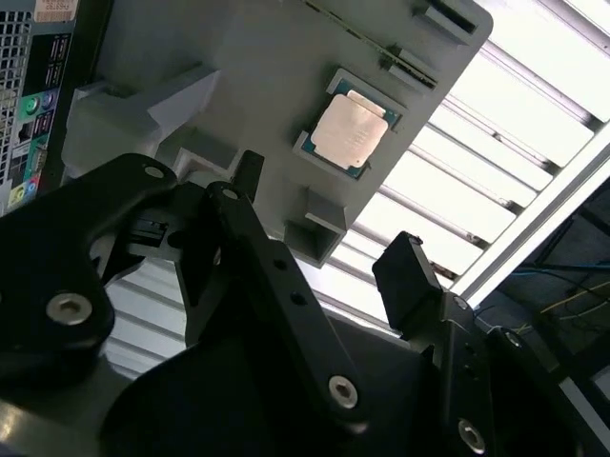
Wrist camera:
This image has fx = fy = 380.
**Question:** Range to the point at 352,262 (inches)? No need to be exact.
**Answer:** Approximately 13 in.

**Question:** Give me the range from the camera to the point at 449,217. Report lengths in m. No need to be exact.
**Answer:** Approximately 0.31 m.

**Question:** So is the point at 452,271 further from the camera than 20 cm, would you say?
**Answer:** Yep.

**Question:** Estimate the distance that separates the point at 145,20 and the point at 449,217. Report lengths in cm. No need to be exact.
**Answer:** Approximately 26 cm.

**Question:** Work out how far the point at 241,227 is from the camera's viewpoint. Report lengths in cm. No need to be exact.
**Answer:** Approximately 10 cm.

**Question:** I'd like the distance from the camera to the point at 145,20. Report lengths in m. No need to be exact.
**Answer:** Approximately 0.24 m.

